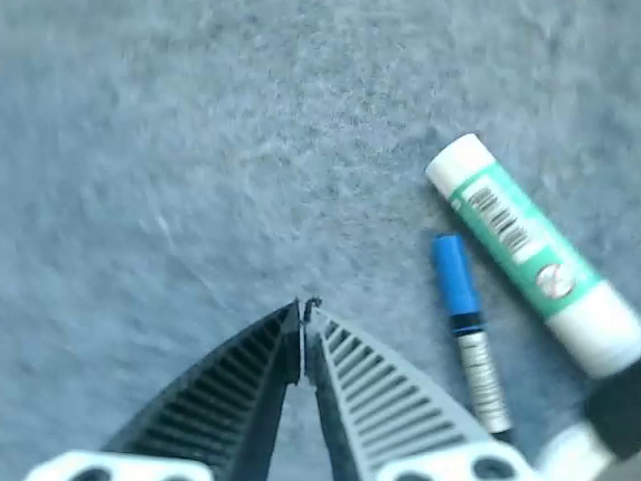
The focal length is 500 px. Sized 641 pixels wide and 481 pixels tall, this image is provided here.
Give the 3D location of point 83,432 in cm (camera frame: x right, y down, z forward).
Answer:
(-7.5, 6.1, 16.2)

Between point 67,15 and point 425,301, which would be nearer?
point 425,301

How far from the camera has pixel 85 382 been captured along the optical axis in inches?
6.53

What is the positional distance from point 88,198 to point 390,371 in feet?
0.436

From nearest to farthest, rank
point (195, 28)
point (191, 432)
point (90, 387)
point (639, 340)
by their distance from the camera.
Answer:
point (191, 432) < point (639, 340) < point (90, 387) < point (195, 28)

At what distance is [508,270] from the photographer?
0.155 meters

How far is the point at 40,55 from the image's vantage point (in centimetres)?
19.8

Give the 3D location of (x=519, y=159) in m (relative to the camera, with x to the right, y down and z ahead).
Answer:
(0.067, -0.027, 0.169)

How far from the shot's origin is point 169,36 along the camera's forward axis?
195 millimetres

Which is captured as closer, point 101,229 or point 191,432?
point 191,432

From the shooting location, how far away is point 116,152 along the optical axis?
0.185m

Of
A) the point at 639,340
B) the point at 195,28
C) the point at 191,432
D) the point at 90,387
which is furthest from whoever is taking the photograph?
the point at 195,28

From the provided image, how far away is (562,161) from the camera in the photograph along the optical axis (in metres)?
0.167

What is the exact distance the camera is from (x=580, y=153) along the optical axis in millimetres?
167

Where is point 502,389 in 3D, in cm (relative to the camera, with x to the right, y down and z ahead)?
(5.4, 4.4, 15.1)

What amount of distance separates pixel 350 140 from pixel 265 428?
107 millimetres

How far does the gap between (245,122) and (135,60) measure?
5.1 centimetres

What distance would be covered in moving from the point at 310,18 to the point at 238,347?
0.440ft

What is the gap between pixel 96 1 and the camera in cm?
20.2

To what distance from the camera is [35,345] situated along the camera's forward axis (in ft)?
0.560

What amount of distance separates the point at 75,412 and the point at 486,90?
0.572ft

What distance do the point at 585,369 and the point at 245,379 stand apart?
10.6 cm
